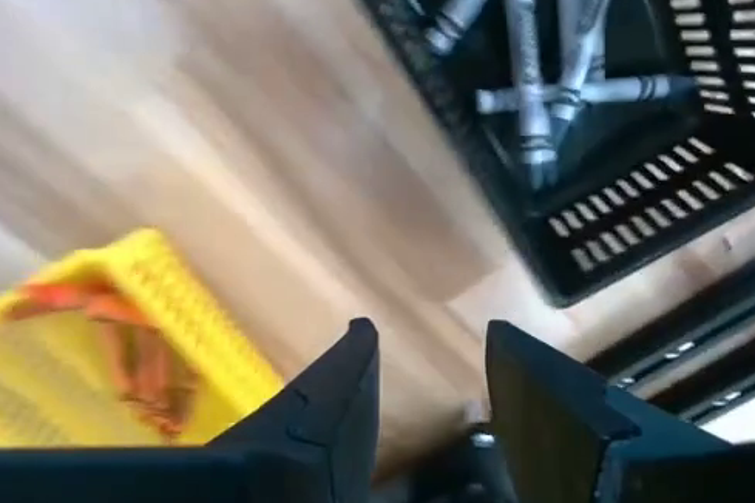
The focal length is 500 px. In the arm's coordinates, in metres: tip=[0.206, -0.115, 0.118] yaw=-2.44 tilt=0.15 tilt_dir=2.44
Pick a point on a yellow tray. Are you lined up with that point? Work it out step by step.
Yellow tray: pixel (10, 377)
Going straight down, the gripper lands at: (409, 157)
Offset right in the image ≈ -0.193 m
Offset up in the image ≈ -0.096 m
Image right, in the arm's axes = (cos(yaw), sin(yaw)) = (cos(-2.44), sin(-2.44)) = (-0.764, -0.645)
Image up, in the arm's axes = (-sin(yaw), cos(yaw)) = (0.645, -0.764)
Move = offset right × image right + offset up × image up = -0.193 × (-0.764, -0.645) + (-0.096) × (0.645, -0.764) = (0.086, 0.198) m
Target = tip + move = (0.206, -0.115) + (0.086, 0.198) = (0.292, 0.083) m
Distance to move = √(0.086² + 0.198²) = 0.216 m
Lined up (within 0.02 m)? 0.216 ≥ 0.02, so no
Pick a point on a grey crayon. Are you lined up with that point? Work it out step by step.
Grey crayon: pixel (460, 11)
Going straight down, the gripper lands at: (409, 157)
Offset right in the image ≈ 0.016 m
Offset up in the image ≈ 0.060 m
Image right, in the arm's axes = (cos(yaw), sin(yaw)) = (cos(-2.44), sin(-2.44)) = (-0.764, -0.645)
Image up, in the arm's axes = (-sin(yaw), cos(yaw)) = (0.645, -0.764)
Move = offset right × image right + offset up × image up = 0.016 × (-0.764, -0.645) + 0.060 × (0.645, -0.764) = (0.026, -0.056) m
Target = tip + move = (0.206, -0.115) + (0.026, -0.056) = (0.232, -0.171) m
Distance to move = √(0.026² + (-0.056)²) = 0.062 m
Lined up (within 0.02 m)? 0.062 ≥ 0.02, so no
